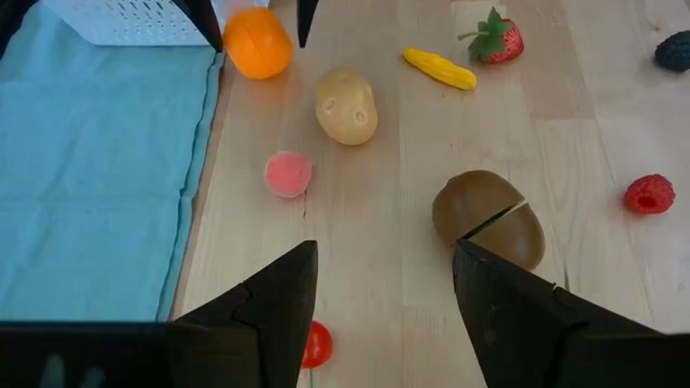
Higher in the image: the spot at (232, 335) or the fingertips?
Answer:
The fingertips
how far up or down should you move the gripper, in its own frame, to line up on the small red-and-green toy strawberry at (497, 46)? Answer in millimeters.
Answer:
Up 73 mm
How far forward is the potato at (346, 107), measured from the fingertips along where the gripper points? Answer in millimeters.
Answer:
~143 mm
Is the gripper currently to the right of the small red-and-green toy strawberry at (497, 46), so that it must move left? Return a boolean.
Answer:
False
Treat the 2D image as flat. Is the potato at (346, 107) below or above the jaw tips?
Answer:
Above
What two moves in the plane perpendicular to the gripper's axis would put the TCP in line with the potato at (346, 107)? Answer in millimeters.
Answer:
Left 12 mm and up 32 mm
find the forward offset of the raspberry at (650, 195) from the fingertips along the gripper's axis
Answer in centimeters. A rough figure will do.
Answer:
~10 cm
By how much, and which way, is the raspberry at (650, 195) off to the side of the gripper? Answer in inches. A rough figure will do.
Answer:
Right 7 in
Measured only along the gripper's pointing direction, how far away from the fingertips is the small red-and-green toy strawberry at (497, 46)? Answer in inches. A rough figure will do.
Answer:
~7 in
